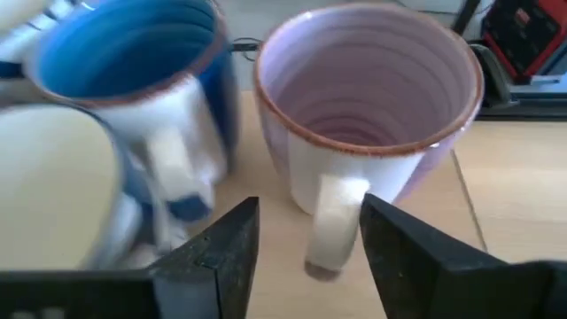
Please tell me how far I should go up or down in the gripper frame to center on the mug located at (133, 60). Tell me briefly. It's 2.0 in up.
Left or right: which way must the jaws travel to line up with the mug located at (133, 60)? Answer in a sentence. From the hand's current position, the mug located at (133, 60) is to the left.
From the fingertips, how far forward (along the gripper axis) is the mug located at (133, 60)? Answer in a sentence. The axial distance from the jaws to the mug located at (133, 60) is 3.3 in.
